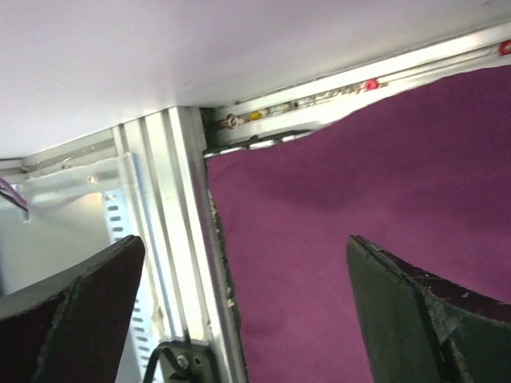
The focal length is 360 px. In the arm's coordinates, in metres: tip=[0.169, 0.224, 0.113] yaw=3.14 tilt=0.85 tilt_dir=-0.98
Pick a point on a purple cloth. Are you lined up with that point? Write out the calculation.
Purple cloth: pixel (445, 174)
Spot straight below the gripper: (326, 204)
Gap right in the picture: about 0.066 m
Gap up in the picture: about 0.025 m
Picture right, in the arm's axes = (cos(yaw), sin(yaw)) = (cos(3.14), sin(3.14)) = (-1.000, 0.002)
Picture up, in the arm's axes = (-sin(yaw), cos(yaw)) = (-0.002, -1.000)
Move = gap right * picture right + gap up * picture up = 0.066 * (-1.000, 0.002) + 0.025 * (-0.002, -1.000) = (-0.066, -0.025) m
New position = tip + move = (0.169, 0.224) + (-0.066, -0.025) = (0.103, 0.199) m
Distance to move = sqrt((-0.066)^2 + (-0.025)^2) = 0.071 m
Lined up (within 0.02 m)? 0.071 >= 0.02, so no
